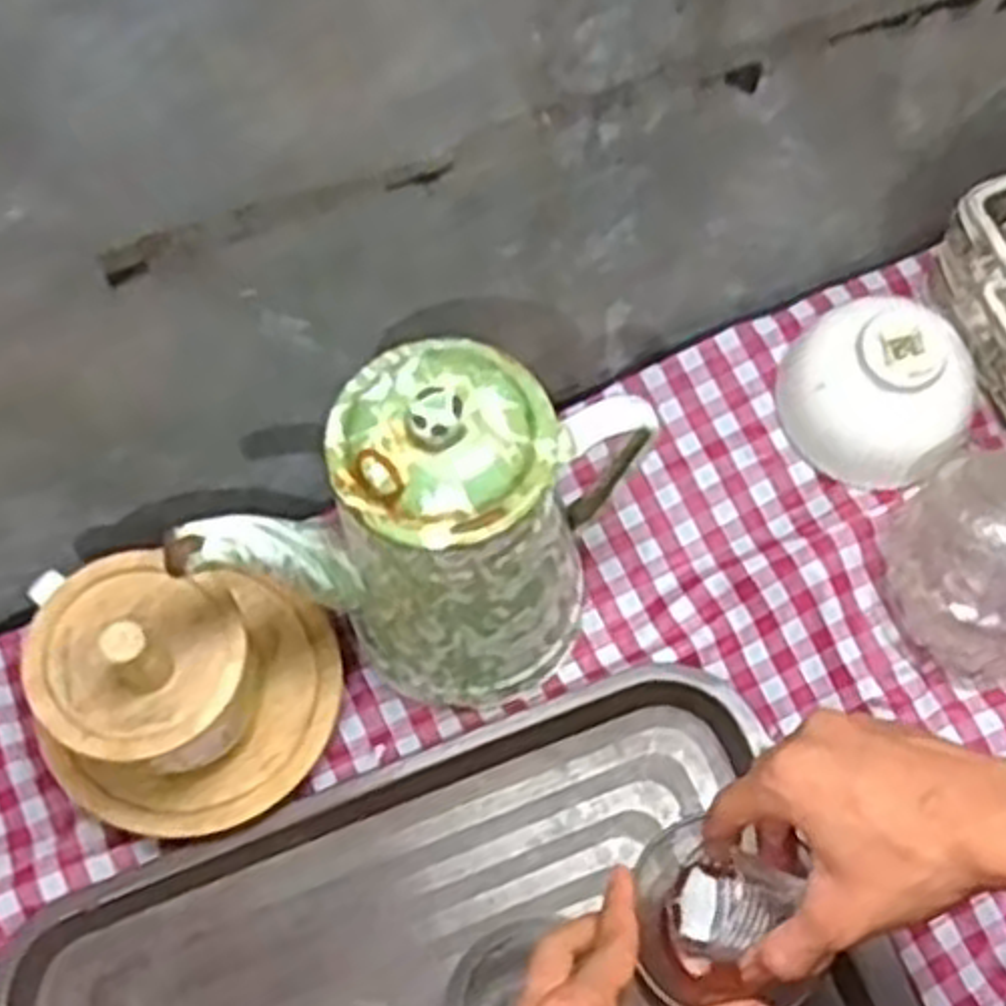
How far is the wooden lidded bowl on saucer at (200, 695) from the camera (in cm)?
60.6
